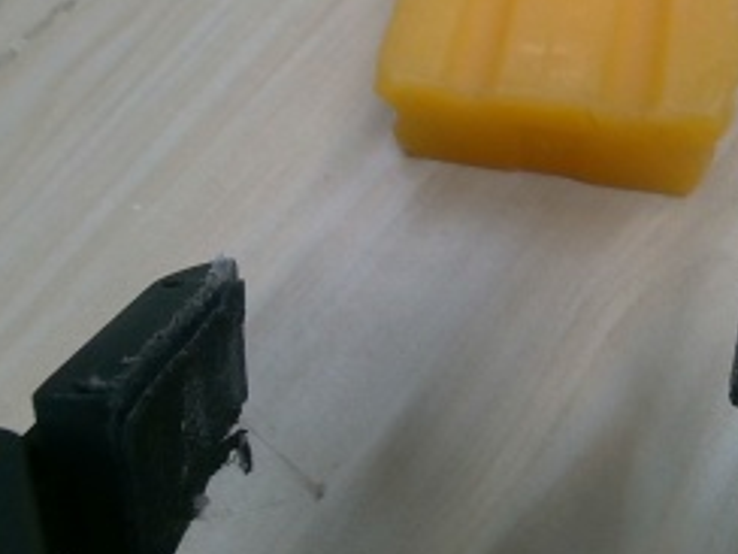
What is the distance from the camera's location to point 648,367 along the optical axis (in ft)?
0.425

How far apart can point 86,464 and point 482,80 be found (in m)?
0.096

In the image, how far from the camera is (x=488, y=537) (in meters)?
0.126

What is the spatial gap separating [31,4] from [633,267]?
194mm

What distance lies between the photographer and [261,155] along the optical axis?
0.170 meters

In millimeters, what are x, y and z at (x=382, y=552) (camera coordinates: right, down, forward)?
(3, 54, 130)

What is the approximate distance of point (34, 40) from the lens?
20.3cm

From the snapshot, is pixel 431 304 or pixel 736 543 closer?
pixel 736 543

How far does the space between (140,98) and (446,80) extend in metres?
0.097

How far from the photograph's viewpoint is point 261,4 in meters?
0.188

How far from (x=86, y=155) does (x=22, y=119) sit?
0.026m

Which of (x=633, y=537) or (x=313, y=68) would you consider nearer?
(x=633, y=537)

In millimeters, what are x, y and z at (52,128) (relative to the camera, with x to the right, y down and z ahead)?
(-87, -41, 189)

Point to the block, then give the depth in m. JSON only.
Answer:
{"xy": [570, 22], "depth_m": 0.126}

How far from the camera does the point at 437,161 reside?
0.515 ft

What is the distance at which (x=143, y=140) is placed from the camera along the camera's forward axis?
18.0 cm

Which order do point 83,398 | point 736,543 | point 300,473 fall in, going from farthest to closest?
1. point 300,473
2. point 736,543
3. point 83,398

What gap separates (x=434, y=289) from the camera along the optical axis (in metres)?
0.146
